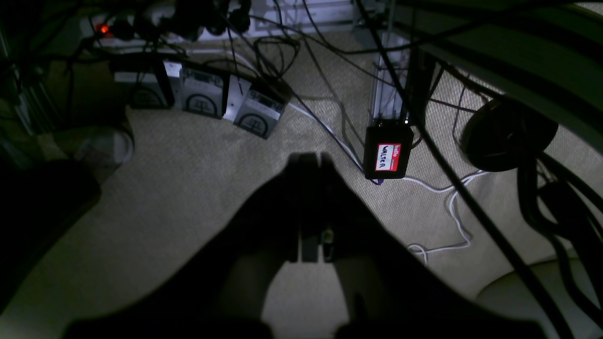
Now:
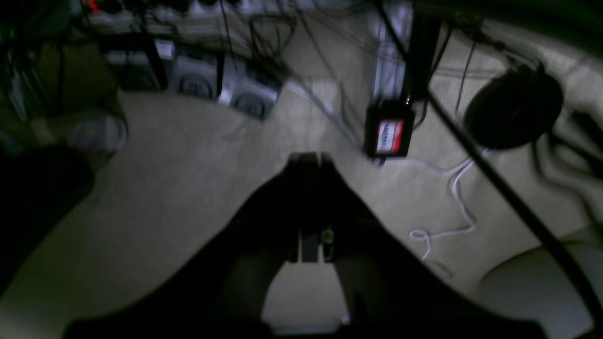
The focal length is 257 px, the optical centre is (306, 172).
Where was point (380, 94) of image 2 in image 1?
[380, 114]
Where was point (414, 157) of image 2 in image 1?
[412, 175]
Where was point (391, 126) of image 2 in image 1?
[390, 144]
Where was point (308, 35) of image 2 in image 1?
[312, 58]
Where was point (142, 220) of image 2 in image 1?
[143, 230]
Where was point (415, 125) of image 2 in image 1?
[413, 145]
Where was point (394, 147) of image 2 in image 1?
[392, 166]
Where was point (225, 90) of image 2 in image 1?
[230, 109]
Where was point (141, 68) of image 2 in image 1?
[150, 86]
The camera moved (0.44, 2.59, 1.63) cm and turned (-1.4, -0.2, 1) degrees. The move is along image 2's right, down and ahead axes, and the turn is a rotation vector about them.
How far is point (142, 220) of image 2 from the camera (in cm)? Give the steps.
In image 1: (143, 230)
Lens distortion: small
Corrected for the turn = (143, 230) rotated by (1.4, 0.2, -1) degrees = (146, 226)
Parallax in y = 226 - 220 = 6 px, too small to triangulate
Estimated depth: about 86.3 cm
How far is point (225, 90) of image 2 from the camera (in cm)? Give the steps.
In image 1: (230, 109)
Lens distortion: small
Corrected for the turn = (230, 109) rotated by (1.4, 0.2, -1) degrees = (229, 104)
Parallax in y = 104 - 90 = 14 px
Pixels from centre = 104 - 172 = -68 px
Depth = (focal length * move down - pixels from centre * move ahead) / parallax = (257 * 2.59 - (-68) * 1.63) / 14 = (665.63 - (-110.84)) / 14 = 776.47 / 14 = 55.5 cm
